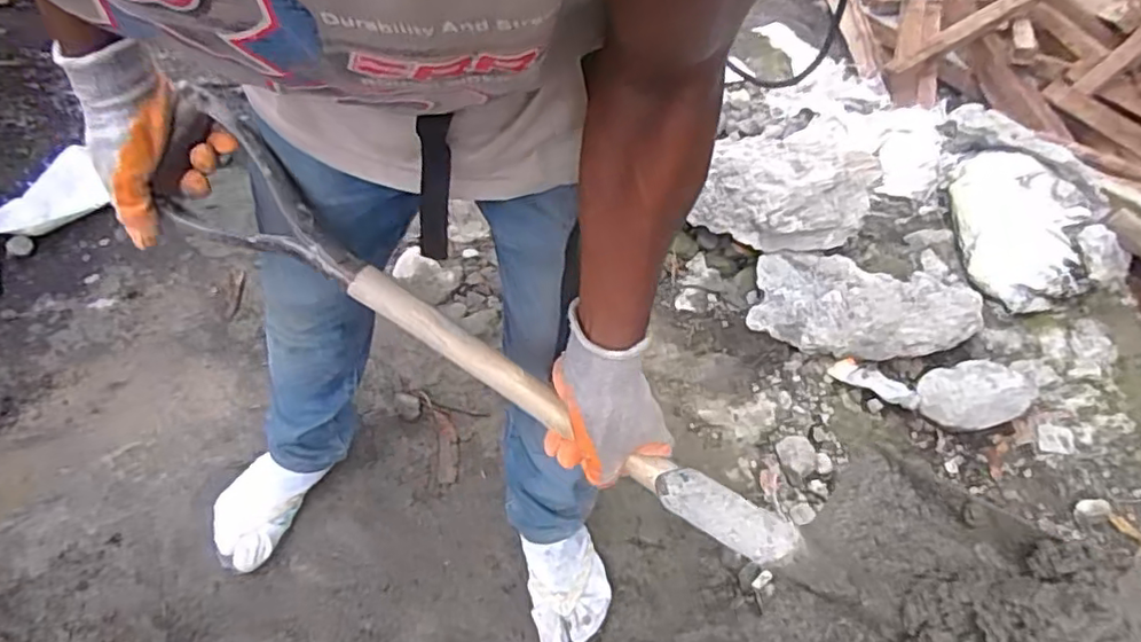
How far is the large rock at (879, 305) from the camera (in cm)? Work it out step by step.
Edges: (749, 308), (983, 305)
True size ≈ 41.9 cm
Apparent size = √((983 - 749)² + (308 - 305)²) = 234 px
Focal length ≈ 690 px
Depth = focal length · true size / apparent size = 690 · 41.9 / 234 = 123.6 cm
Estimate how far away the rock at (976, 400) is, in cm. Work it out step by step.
Edges: (915, 393), (1038, 393)
True size ≈ 20.1 cm
Apparent size = 1038 - 915 = 123 px
Depth = focal length · true size / apparent size = 690 · 20.1 / 123 = 112.8 cm
